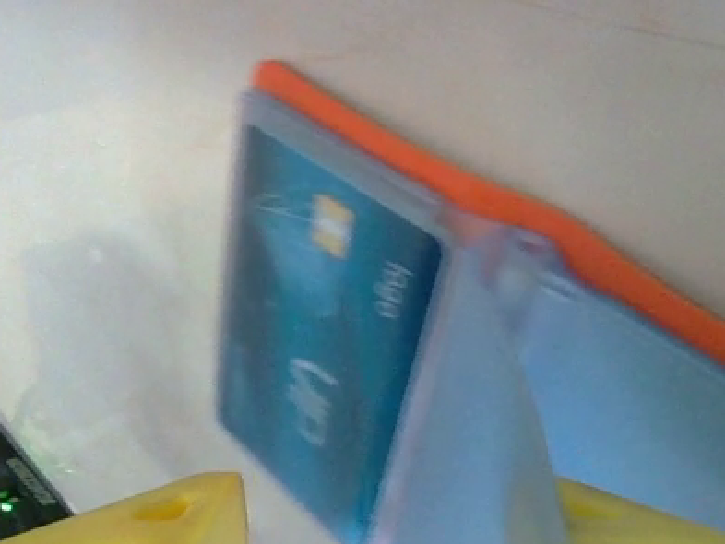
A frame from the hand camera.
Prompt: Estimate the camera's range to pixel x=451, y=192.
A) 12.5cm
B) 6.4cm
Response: A)

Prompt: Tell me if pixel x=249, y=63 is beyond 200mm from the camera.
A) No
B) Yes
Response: A)

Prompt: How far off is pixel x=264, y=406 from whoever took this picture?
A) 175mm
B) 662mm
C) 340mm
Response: A)

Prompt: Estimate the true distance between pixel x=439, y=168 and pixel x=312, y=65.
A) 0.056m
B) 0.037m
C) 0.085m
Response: B)

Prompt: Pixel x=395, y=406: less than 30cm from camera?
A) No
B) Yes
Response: B)

